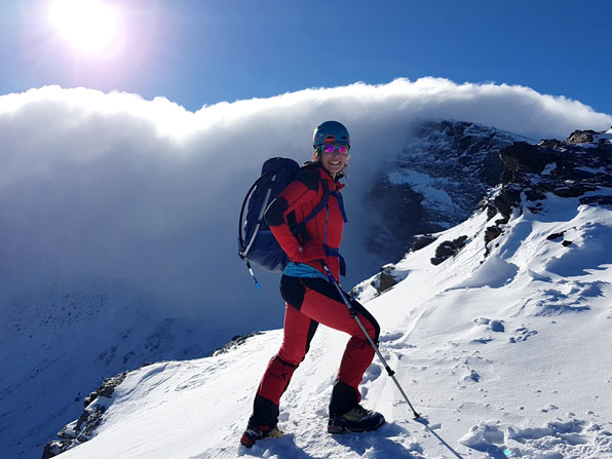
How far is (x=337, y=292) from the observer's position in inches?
162

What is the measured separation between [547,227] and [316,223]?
7830 mm

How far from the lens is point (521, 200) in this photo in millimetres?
11762

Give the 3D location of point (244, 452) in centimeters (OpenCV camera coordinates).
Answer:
(-59, 213, 401)

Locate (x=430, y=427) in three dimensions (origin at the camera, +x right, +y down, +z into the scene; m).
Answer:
(1.09, 1.74, 3.71)

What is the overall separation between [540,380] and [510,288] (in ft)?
11.5

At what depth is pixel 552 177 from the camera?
12.7m

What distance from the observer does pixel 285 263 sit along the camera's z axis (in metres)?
4.47

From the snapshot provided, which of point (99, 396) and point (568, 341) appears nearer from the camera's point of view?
point (568, 341)

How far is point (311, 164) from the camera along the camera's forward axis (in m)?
4.52

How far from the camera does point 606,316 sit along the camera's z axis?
5.46m

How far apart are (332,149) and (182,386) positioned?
36.4 feet

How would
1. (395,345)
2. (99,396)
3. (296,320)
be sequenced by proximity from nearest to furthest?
(296,320), (395,345), (99,396)

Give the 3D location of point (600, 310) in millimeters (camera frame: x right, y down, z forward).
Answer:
(3907, 1083, 5704)

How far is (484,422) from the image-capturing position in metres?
3.61

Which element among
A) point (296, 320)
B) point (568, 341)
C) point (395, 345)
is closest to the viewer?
point (296, 320)

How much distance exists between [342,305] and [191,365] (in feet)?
42.9

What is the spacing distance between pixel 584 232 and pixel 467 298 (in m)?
3.16

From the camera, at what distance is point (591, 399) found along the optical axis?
3.77 metres

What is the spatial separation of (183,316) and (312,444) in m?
53.8

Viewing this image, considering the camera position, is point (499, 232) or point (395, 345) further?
point (499, 232)

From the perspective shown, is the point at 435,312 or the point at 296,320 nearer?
the point at 296,320

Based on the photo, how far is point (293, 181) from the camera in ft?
14.3
